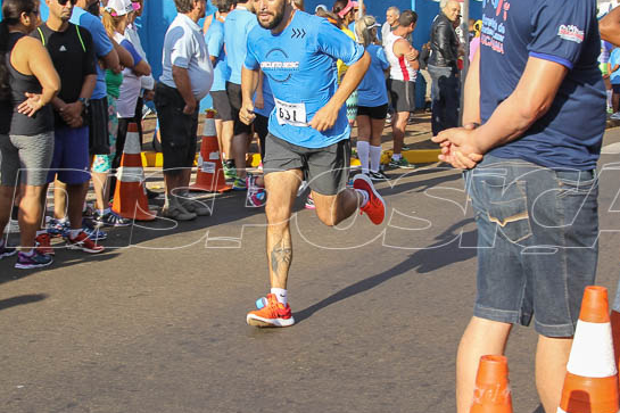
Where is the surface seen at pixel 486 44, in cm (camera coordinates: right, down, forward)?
(63, -58, 373)

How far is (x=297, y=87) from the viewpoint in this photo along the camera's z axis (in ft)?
20.3

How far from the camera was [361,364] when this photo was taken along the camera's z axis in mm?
5298

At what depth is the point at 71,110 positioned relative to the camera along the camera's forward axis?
7445 mm

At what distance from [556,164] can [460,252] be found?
4.40 metres

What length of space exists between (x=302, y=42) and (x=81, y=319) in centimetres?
209

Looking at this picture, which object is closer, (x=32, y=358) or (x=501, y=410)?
(x=501, y=410)

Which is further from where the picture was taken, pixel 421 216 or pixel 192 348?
pixel 421 216

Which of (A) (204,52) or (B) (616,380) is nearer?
(B) (616,380)

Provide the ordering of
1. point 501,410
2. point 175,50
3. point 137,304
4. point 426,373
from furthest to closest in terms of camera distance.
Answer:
point 175,50 → point 137,304 → point 426,373 → point 501,410

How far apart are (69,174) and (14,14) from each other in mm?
1418

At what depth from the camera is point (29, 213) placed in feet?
23.8

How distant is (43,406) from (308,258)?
334 centimetres

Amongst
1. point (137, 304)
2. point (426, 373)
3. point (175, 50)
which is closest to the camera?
point (426, 373)

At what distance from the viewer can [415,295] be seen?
21.9ft

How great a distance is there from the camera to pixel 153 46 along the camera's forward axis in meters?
16.8

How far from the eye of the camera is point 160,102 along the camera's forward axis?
910cm

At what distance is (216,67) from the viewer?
10819mm

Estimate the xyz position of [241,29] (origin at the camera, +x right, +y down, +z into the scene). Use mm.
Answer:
(-677, -1761, 10291)

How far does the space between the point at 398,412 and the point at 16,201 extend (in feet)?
14.3

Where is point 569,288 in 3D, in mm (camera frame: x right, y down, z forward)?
(890, 280, 3609)

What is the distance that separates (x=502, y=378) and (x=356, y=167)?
4.26m

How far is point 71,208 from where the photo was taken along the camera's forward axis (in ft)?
26.6
